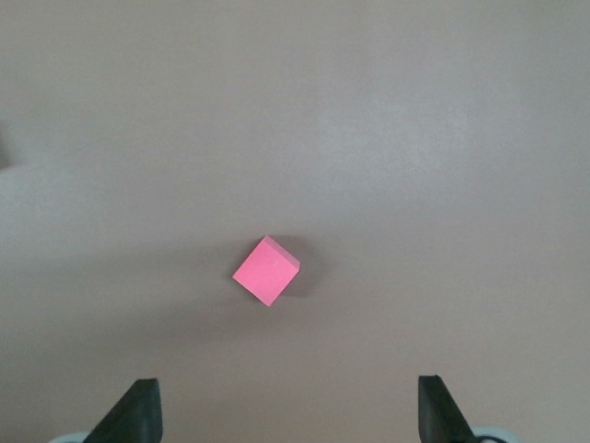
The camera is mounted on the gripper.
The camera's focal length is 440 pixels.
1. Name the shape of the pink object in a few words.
A cube-like block
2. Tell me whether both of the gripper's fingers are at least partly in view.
Yes, part of each finger can be seen at the bottom of the photo.
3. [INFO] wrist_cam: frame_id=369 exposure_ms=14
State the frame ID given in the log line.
The frame ID is 369.
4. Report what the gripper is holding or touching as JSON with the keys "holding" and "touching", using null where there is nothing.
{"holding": null, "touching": null}
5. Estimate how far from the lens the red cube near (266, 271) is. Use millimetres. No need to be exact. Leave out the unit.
543
